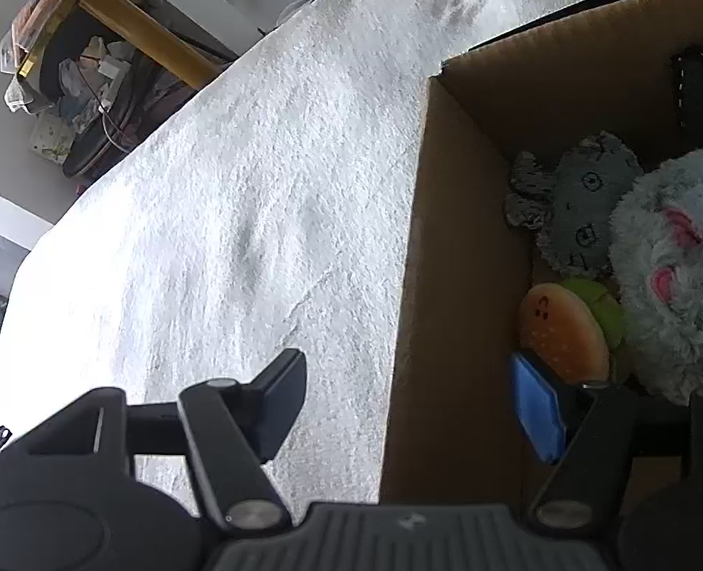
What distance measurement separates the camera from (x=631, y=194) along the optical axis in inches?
5.91

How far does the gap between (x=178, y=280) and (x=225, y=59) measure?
1.165 metres

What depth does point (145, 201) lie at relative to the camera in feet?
1.961

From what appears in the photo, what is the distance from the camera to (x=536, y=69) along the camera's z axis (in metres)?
0.168

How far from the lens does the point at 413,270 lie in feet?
0.504

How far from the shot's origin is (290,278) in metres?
0.353

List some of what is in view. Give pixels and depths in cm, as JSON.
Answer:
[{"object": "cardboard box", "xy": [460, 215], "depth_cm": 17.6}, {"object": "grey fabric toy", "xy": [580, 201], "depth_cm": 18.8}, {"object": "white fluffy blanket", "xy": [246, 201], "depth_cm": 43.6}, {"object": "burger-shaped toy", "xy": [566, 336], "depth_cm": 16.0}]

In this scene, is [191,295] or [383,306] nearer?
[383,306]

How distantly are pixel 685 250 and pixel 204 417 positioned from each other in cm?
13.0

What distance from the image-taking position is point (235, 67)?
1.832 feet

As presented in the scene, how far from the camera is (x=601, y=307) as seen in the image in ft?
0.511

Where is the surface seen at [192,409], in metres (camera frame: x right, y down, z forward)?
(-0.029, 0.023, 0.093)

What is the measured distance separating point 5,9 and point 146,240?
123.0cm

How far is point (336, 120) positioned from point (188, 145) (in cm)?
25.4

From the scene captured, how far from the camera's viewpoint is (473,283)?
17.4 cm

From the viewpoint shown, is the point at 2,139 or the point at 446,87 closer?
the point at 446,87

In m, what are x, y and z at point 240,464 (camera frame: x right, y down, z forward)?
(-0.017, 0.027, 0.076)
